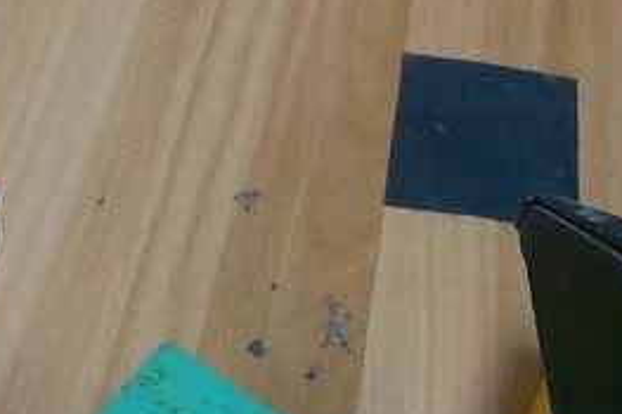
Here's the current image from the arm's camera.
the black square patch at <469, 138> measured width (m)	0.049
